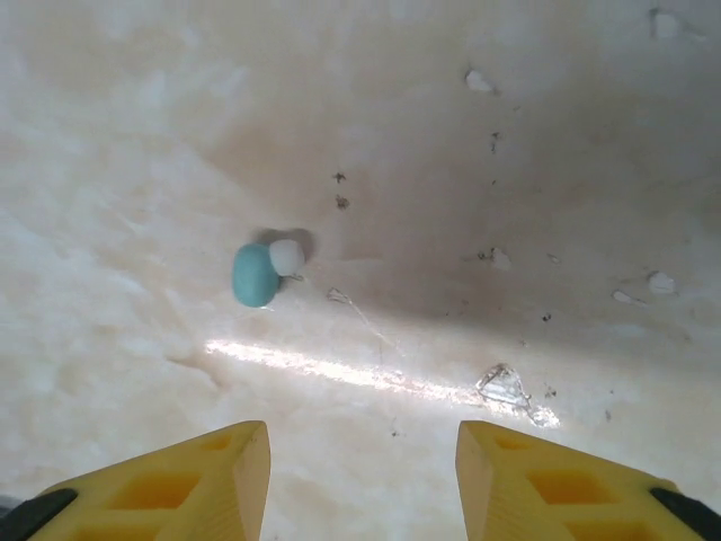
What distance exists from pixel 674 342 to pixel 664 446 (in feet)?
0.12

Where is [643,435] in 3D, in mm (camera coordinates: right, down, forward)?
(91, 52, 141)

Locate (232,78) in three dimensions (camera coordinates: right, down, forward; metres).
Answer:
(-0.043, -0.066, 0.147)

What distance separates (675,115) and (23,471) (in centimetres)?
28.4

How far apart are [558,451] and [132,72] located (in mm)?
171

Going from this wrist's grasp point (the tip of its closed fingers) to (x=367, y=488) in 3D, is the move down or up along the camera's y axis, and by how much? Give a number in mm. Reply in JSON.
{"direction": "down", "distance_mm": 44}

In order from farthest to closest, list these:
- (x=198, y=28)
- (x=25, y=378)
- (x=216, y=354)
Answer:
(x=25, y=378), (x=216, y=354), (x=198, y=28)

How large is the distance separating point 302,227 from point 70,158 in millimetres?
94

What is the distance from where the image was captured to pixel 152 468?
2.78 inches

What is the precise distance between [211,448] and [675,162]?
141mm

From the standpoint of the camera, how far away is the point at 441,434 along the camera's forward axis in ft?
0.51

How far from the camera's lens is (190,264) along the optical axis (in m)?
0.16

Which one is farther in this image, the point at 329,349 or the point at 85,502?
the point at 329,349

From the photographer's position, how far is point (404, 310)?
14.9 centimetres

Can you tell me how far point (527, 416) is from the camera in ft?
0.48

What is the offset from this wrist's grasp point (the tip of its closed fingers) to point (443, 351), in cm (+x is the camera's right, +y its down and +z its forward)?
(2.7, -1.0, 5.6)

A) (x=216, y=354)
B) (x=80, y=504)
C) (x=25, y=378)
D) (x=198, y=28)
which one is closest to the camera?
(x=80, y=504)

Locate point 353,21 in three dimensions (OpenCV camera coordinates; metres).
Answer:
(-0.002, -0.079, 0.136)

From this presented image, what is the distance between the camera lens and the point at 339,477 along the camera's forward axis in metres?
0.17

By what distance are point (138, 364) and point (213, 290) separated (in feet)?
0.15

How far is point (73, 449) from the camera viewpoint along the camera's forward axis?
0.618 feet

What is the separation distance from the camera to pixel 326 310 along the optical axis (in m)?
0.15

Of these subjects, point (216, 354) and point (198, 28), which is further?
point (216, 354)

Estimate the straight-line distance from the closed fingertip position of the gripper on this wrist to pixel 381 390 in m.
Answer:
0.06

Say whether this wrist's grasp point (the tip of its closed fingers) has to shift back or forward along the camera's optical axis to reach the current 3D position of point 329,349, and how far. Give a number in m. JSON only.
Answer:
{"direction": "forward", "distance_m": 0.064}

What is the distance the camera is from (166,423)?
0.579 ft

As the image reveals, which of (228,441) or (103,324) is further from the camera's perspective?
(103,324)
